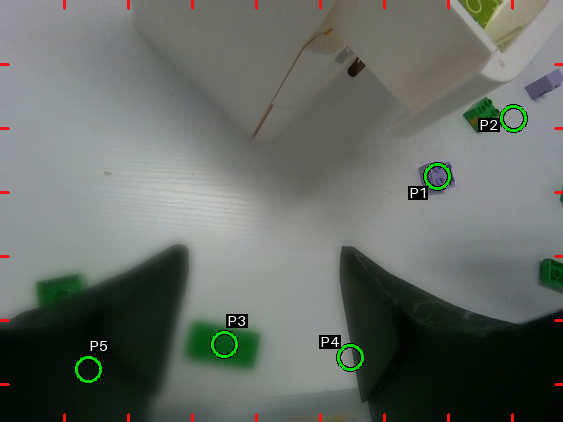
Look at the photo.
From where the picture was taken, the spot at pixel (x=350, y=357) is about 35.2cm away.
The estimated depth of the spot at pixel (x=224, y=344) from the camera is 31.3cm.
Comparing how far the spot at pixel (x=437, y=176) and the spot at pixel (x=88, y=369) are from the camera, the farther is the spot at pixel (x=437, y=176).
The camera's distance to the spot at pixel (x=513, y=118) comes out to 48.9cm.
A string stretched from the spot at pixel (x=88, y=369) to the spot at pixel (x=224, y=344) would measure 25.6cm.
